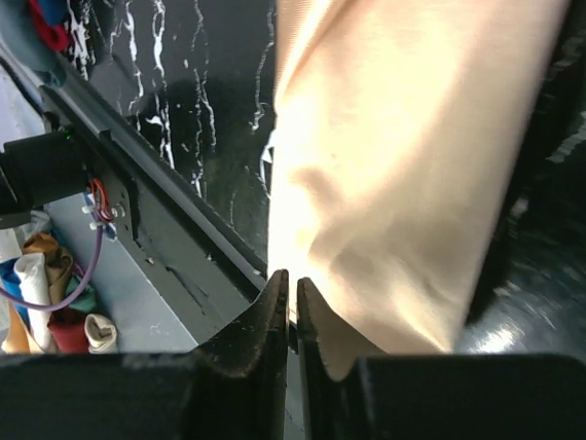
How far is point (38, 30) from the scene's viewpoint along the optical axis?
0.326 metres

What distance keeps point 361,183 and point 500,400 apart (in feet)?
0.379

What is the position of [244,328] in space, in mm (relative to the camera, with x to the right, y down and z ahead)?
(-11, 25, 92)

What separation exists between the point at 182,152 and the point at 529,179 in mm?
207

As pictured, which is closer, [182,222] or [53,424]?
[53,424]

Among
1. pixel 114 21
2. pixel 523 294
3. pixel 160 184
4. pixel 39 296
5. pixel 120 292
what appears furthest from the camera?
pixel 39 296

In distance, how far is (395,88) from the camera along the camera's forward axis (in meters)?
0.124

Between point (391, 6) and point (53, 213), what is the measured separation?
71.4cm

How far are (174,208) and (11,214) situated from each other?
144mm

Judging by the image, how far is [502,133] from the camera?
4.24 inches

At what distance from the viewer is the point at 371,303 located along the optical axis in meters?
0.157

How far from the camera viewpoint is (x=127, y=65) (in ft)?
0.912

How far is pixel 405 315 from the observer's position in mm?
149

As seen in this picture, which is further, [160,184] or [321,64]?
[160,184]

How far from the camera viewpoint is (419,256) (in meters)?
0.138

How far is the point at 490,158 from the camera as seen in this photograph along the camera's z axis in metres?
0.113

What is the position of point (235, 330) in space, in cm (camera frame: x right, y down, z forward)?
(-1.3, 2.5, 9.1)

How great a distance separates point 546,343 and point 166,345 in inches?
16.31

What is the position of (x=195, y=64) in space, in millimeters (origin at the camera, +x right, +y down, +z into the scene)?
(-52, -84, 218)

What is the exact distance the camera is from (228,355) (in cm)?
7.6

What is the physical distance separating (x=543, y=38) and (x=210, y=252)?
23.8 cm

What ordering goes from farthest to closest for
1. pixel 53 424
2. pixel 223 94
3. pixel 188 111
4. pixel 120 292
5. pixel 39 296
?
pixel 39 296 > pixel 120 292 > pixel 188 111 > pixel 223 94 > pixel 53 424

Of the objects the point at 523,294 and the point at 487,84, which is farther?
the point at 523,294
